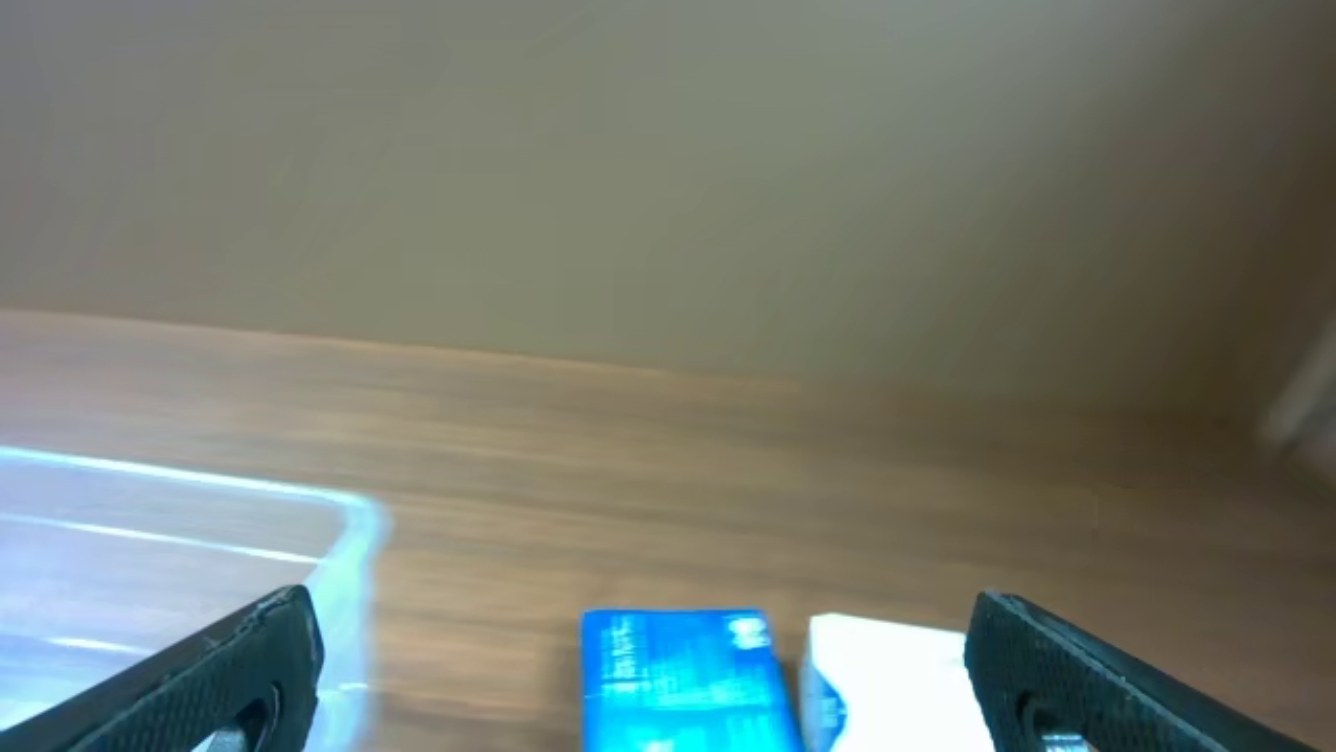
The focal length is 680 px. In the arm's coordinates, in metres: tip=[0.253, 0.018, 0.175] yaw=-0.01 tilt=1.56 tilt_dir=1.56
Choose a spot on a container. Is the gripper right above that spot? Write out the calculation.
Container: pixel (147, 546)
Going straight down, the gripper lands: below the picture
Gap right in the picture ≈ -0.270 m
Gap up in the picture ≈ 0.218 m
Picture right, in the arm's axes = (cos(yaw), sin(yaw)) = (cos(-0.01), sin(-0.01)) = (1.000, -0.010)
Picture up, in the arm's axes = (-sin(yaw), cos(yaw)) = (0.010, 1.000)
Move = gap right × picture right + gap up × picture up = -0.270 × (1.000, -0.010) + 0.218 × (0.010, 1.000) = (-0.268, 0.221) m
New position = tip + move = (0.253, 0.018) + (-0.268, 0.221) = (-0.015, 0.239) m
Distance to move = √((-0.268)² + 0.221²) = 0.347 m
Lined up (within 0.02 m)? 0.347 ≥ 0.02, so no
